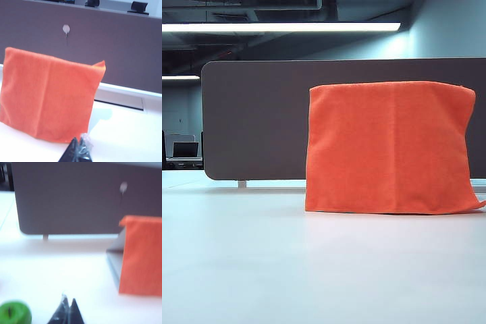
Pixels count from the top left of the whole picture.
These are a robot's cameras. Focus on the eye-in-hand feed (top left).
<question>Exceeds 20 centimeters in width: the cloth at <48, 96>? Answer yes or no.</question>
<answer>yes</answer>
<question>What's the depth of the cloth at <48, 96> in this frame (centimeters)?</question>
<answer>roughly 43.1 centimeters</answer>
